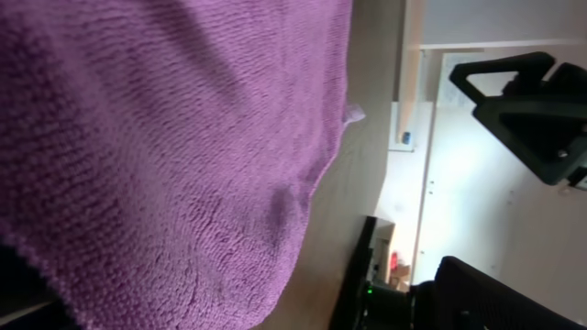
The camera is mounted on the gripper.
the lilac cloth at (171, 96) height off gripper centerline, wrist view: Up 2 inches.
the lilac cloth forward offset from the fingertips along the gripper's axis: 1 inch.
